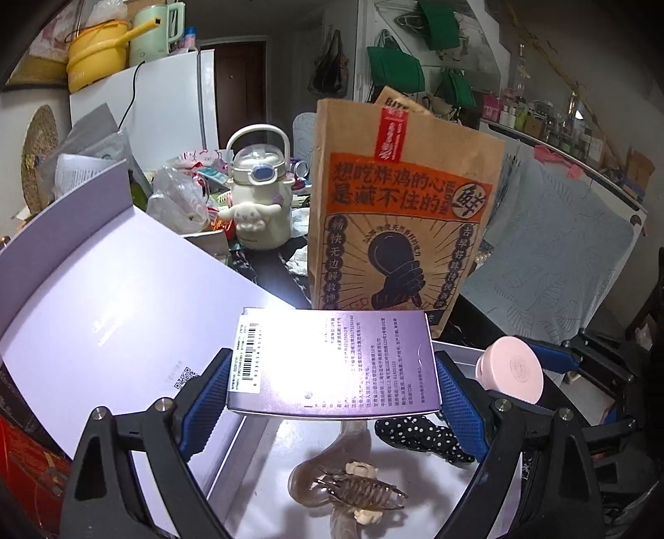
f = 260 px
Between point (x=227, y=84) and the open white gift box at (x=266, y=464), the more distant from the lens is point (x=227, y=84).
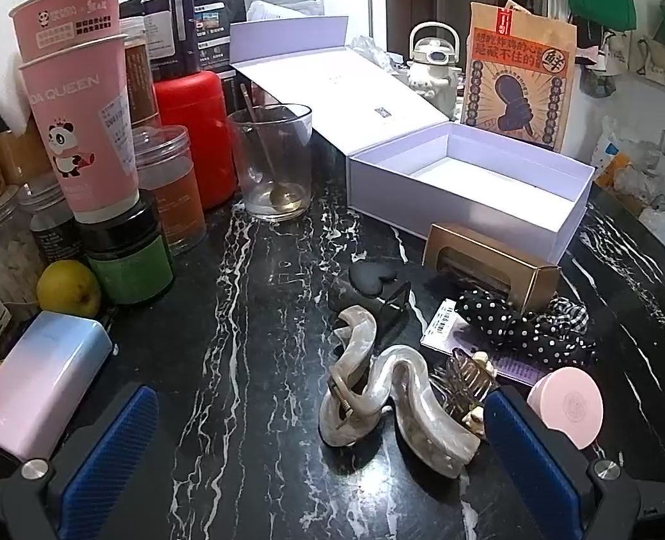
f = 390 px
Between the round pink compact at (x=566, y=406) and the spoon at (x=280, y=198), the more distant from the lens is the spoon.
